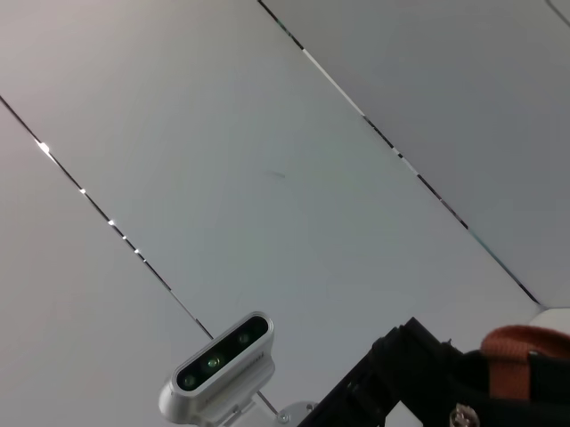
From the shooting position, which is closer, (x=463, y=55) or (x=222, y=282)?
(x=463, y=55)

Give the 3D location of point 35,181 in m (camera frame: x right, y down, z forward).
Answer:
(-0.398, -0.051, 0.846)

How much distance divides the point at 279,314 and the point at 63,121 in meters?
0.461

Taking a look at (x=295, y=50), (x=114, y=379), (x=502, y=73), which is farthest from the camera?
(x=295, y=50)

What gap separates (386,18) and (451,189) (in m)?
0.290

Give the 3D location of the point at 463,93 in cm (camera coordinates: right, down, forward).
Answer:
(22.1, -15.5, 69.4)

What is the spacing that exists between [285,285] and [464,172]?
32.2cm

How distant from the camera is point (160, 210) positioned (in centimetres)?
85.7

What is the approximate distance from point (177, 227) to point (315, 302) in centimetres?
25.0

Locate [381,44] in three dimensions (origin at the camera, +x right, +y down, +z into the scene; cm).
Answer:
(12.6, -23.8, 75.5)

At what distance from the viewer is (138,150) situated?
87.0 centimetres

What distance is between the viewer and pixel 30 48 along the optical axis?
88.1cm

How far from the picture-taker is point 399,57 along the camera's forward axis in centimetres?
74.5

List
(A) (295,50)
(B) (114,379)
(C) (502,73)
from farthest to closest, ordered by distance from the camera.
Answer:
(A) (295,50)
(B) (114,379)
(C) (502,73)

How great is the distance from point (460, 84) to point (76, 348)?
659 millimetres

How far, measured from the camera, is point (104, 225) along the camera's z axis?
84.5 centimetres

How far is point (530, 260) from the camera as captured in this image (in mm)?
813

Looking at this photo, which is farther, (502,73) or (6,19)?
(6,19)

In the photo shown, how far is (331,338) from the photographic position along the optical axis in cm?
85.1

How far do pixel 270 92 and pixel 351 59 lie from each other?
15.1 cm

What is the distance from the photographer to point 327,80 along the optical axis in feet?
3.012

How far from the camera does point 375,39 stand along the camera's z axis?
760 millimetres
